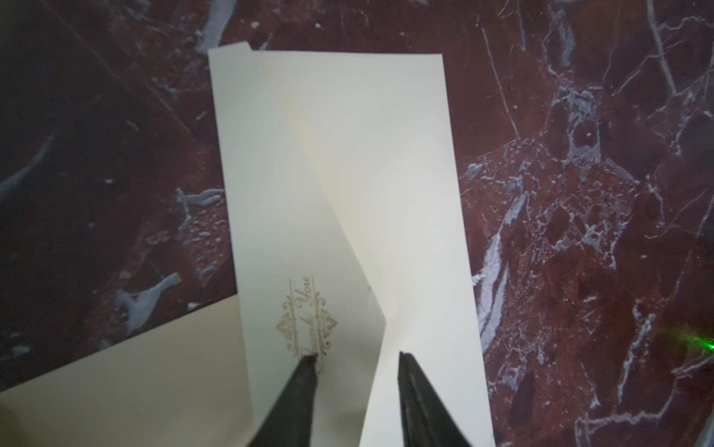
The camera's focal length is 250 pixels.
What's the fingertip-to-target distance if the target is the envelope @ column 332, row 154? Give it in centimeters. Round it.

8 centimeters

